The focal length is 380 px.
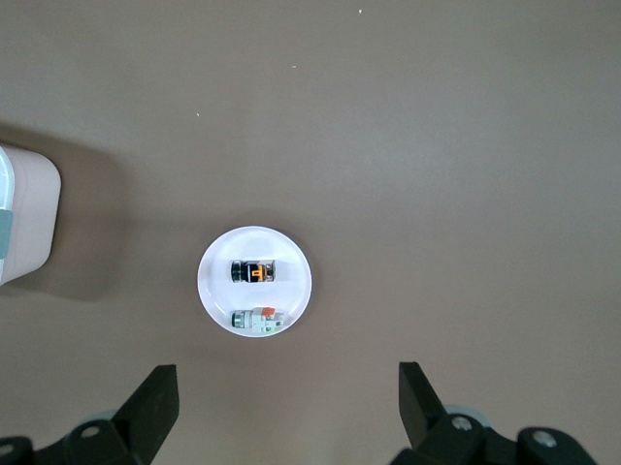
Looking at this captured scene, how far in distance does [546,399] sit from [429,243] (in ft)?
1.137

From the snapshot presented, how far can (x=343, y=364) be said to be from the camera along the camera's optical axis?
2.096ft

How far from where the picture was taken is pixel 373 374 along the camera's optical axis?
0.640 metres

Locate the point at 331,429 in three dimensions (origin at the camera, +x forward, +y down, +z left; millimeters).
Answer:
(655, 344, -33)

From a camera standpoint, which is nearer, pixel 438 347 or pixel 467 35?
pixel 467 35

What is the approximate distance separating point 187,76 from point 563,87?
1.910ft

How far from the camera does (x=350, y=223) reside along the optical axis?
1.993 ft

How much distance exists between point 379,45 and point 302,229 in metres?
0.308

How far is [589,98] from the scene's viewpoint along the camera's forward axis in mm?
576

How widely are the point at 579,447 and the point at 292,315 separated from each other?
53.9 cm

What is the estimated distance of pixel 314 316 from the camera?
629 millimetres

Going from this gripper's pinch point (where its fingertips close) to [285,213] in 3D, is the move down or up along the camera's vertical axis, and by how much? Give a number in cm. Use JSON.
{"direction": "up", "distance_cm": 9.3}

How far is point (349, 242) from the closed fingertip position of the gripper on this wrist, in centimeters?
45.6

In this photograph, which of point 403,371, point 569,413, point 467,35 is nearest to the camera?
point 403,371

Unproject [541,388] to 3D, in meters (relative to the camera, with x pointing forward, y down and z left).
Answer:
(0.639, 0.267, -0.394)

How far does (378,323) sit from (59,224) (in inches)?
21.80

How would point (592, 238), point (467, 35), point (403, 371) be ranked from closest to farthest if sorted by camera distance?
point (403, 371) → point (467, 35) → point (592, 238)

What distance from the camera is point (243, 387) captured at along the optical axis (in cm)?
64.7

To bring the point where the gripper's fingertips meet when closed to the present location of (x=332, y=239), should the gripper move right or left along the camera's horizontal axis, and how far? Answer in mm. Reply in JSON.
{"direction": "right", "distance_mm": 42}

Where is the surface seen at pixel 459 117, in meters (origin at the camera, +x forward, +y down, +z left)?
(0.583, -0.182, -0.229)

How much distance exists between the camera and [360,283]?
620mm

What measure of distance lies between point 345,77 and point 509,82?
0.254 metres

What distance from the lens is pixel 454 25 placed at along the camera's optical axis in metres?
0.566

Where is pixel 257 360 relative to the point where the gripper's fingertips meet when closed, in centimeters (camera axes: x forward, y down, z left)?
(47.6, 15.7, 8.3)

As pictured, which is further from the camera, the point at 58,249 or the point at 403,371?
the point at 58,249

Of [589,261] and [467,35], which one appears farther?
[589,261]

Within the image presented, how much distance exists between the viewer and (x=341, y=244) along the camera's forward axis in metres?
0.612
